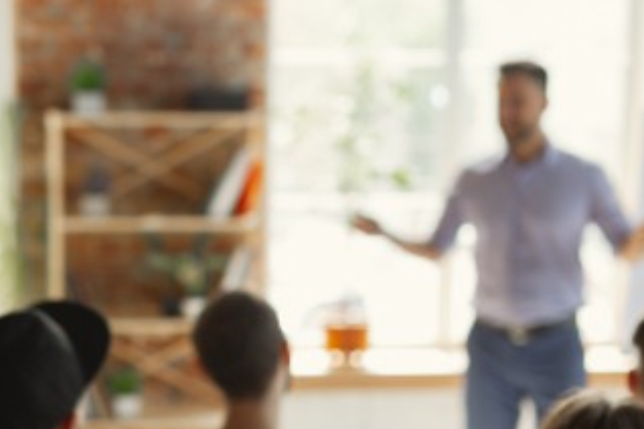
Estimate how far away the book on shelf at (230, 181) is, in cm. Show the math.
Opposite edges: (251, 148), (210, 218)
Actual size ≈ 33.9 cm
Size in the image = √((251 − 210)² + (218 − 148)²) = 81 px
Focal length ≈ 1620 px
Depth = focal length × actual size / size in the image = 1620 × 33.9 / 81 = 678.0 cm
